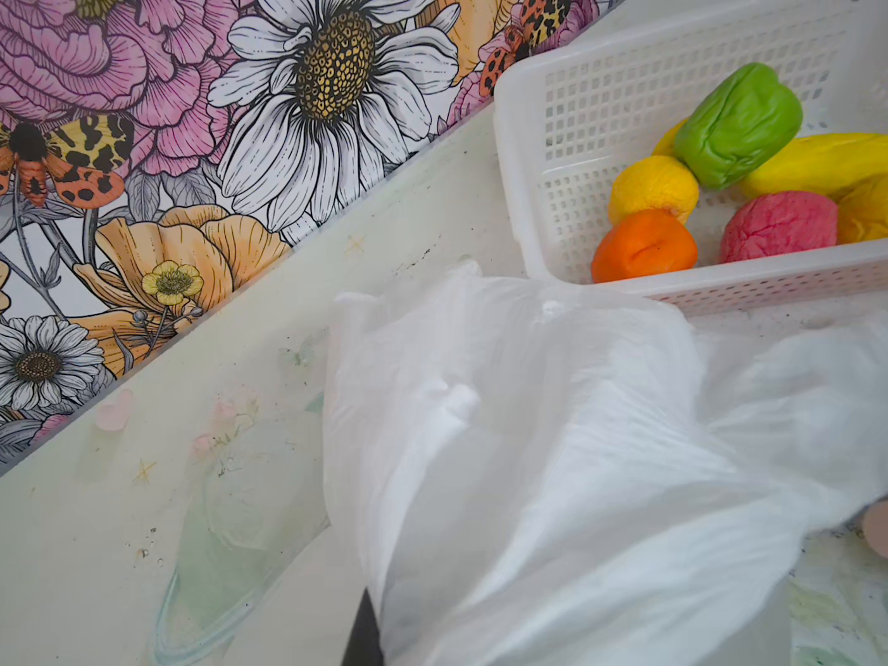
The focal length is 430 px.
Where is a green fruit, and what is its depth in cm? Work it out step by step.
Location: (744, 122)
Opposite edges: (709, 95), (766, 160)
Size in the image = sqrt((766 - 709)**2 + (160 - 95)**2) = 86 px
Real size ~ 6.4 cm
Distance from the camera = focal length * real size / size in the image = 430 * 6.4 / 86 = 32.0 cm
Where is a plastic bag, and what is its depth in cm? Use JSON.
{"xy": [588, 465], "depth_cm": 7.9}
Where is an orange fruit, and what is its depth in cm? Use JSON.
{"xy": [647, 244], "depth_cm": 32.9}
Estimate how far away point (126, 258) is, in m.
0.462
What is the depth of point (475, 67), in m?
0.543
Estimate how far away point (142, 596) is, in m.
0.392
